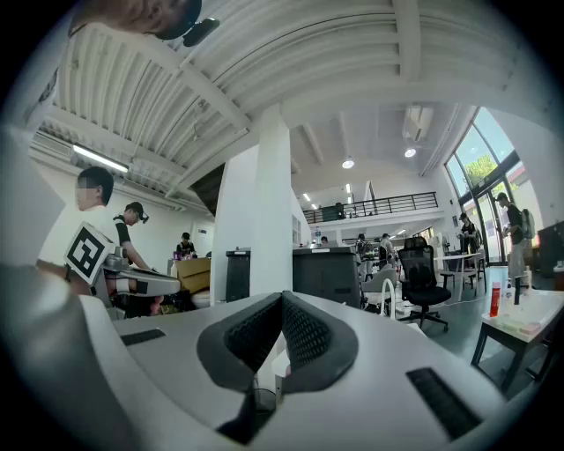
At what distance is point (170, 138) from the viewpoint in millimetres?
1451

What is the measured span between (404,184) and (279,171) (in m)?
6.993

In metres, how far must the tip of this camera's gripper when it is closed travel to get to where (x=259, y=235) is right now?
0.818

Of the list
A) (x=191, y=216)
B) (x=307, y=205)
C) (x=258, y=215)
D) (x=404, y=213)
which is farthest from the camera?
(x=307, y=205)

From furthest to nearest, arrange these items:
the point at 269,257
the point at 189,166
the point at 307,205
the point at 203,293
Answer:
the point at 307,205 → the point at 189,166 → the point at 203,293 → the point at 269,257

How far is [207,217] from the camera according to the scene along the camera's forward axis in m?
3.977

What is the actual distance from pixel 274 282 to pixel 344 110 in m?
1.695

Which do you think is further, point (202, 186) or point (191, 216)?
point (191, 216)

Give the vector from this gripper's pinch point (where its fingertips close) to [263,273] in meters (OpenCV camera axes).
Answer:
(-0.126, 0.251, 0.729)

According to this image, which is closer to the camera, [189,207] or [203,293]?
[203,293]

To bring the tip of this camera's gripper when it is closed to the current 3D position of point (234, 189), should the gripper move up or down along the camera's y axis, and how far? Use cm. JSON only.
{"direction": "up", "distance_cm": 57.0}

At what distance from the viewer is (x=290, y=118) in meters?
1.196

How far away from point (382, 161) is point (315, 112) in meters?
6.302

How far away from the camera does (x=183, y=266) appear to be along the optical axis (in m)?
1.459

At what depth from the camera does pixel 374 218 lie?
522.7 cm

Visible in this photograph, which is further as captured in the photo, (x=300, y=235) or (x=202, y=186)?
(x=300, y=235)

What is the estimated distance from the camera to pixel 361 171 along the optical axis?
555.1 cm

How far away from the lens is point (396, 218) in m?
4.790

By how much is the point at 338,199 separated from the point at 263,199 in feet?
21.559

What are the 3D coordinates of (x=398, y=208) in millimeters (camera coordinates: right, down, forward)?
(5134, -830, 4833)

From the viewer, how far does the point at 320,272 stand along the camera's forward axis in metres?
0.946

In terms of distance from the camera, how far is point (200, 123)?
133.1 centimetres

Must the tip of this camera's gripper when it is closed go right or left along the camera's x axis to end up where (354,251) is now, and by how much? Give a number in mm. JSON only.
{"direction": "right", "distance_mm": 532}

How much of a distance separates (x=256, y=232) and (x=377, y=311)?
137.9 cm

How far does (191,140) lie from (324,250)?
2.317 m

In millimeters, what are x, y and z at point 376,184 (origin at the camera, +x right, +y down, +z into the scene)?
(4440, -2022, 5449)

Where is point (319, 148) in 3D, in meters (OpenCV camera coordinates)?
(1.649, -3.605, 5.497)
